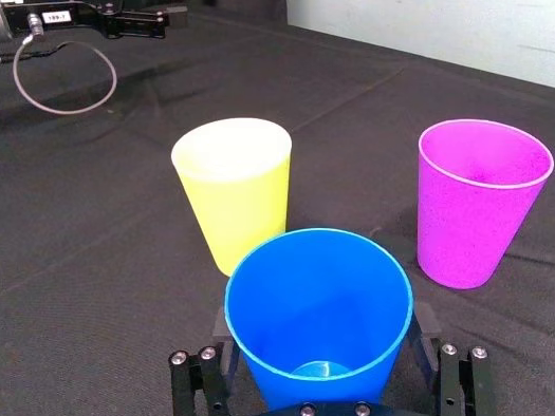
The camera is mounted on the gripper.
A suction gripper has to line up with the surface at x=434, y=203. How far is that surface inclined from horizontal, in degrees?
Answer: 83
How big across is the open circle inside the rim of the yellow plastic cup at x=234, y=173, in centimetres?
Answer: 5.9
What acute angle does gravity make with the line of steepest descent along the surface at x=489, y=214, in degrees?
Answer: 7
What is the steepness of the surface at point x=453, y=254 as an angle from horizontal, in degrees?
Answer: 83
